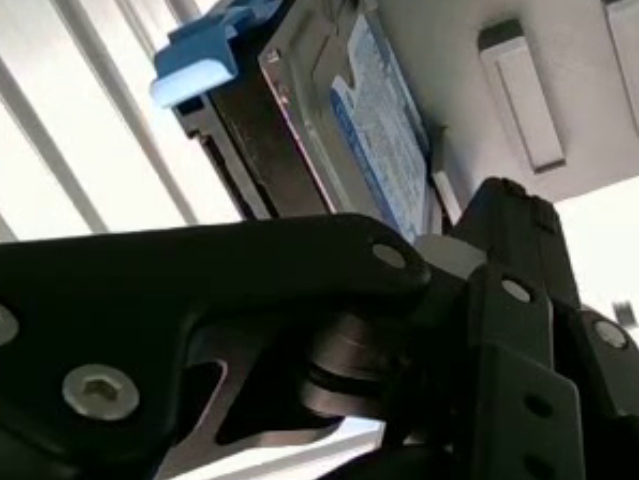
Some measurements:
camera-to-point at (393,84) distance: 29.0 cm
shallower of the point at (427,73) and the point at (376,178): the point at (376,178)
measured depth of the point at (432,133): 32.8 cm
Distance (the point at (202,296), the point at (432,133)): 24.5 cm
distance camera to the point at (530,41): 30.5 cm
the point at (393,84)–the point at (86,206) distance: 15.1 cm
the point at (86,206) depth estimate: 37.2 cm
